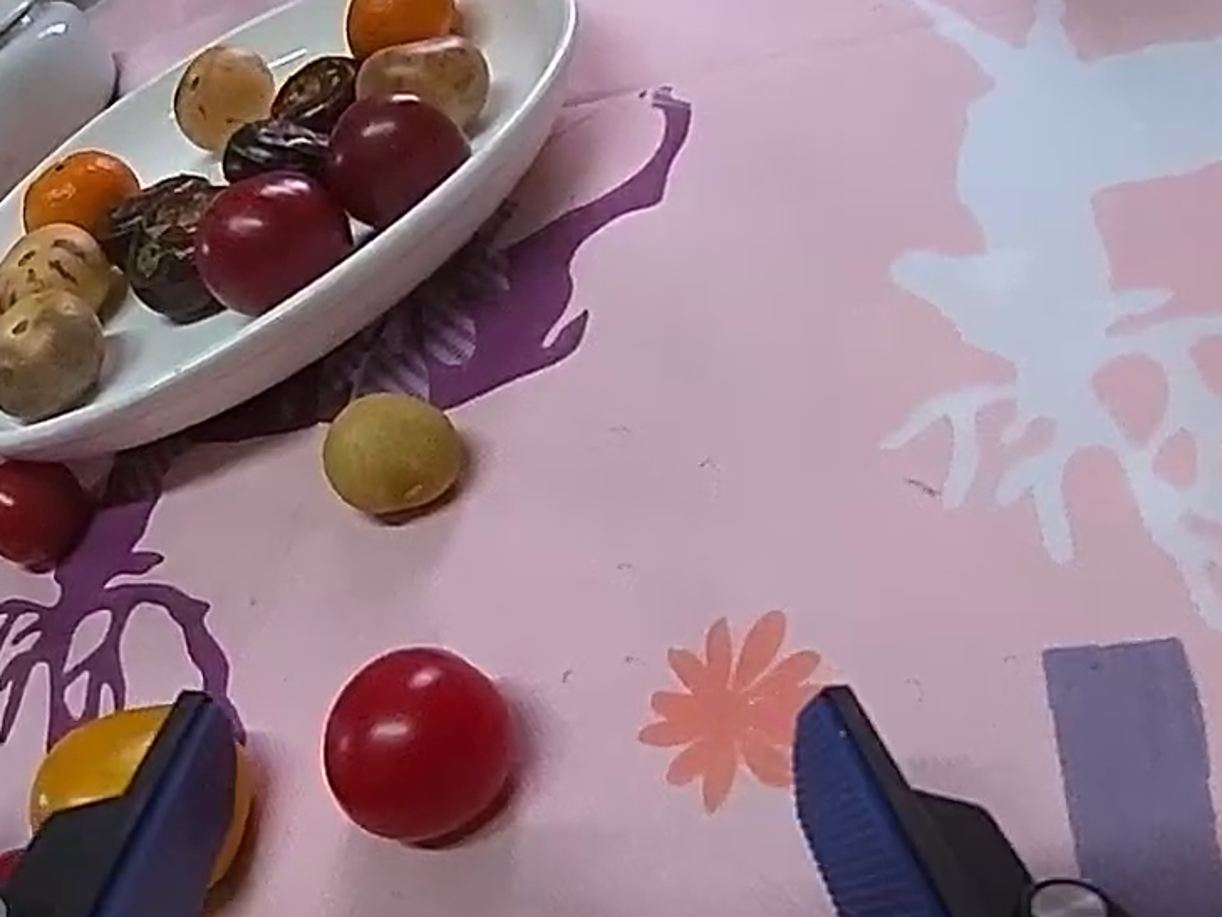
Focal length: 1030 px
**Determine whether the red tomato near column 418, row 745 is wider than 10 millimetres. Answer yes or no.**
yes

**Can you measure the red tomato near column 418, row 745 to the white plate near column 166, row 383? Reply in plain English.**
distance from the red tomato near column 418, row 745 to the white plate near column 166, row 383 is roughly 0.112 metres

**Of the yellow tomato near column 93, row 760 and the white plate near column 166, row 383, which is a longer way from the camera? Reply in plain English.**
Between the white plate near column 166, row 383 and the yellow tomato near column 93, row 760, the one that lies farther from the camera is the white plate.

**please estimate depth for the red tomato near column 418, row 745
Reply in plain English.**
The depth of the red tomato near column 418, row 745 is 0.154 metres.

